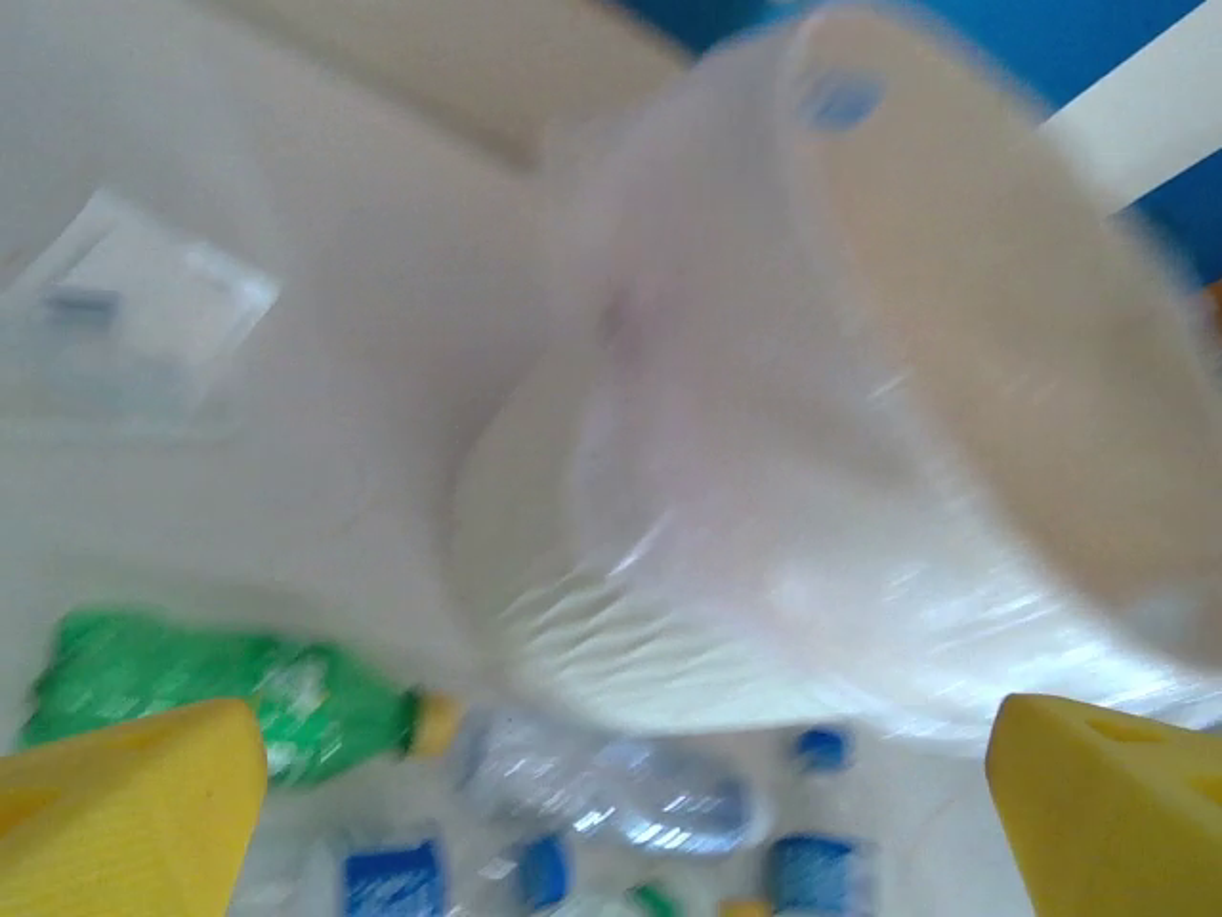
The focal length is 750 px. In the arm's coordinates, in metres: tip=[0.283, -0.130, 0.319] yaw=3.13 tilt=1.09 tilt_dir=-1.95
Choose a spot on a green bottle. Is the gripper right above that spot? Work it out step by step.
Green bottle: at (121, 667)
Where the gripper would land: (214, 844)
Offset right in the image ≈ -0.053 m
Offset up in the image ≈ 0.054 m
Image right, in the arm's axes = (cos(yaw), sin(yaw)) = (cos(3.13), sin(3.13)) = (-1.000, 0.012)
Image up, in the arm's axes = (-sin(yaw), cos(yaw)) = (-0.012, -1.000)
Move = offset right · image right + offset up · image up = -0.053 · (-1.000, 0.012) + 0.054 · (-0.012, -1.000) = (0.052, -0.055) m
Goal = tip + move = (0.283, -0.130) + (0.052, -0.055) = (0.335, -0.185) m
Distance to move = √(0.052² + (-0.055)²) = 0.076 m
Lined up (within 0.02 m)? 0.076 ≥ 0.02, so no
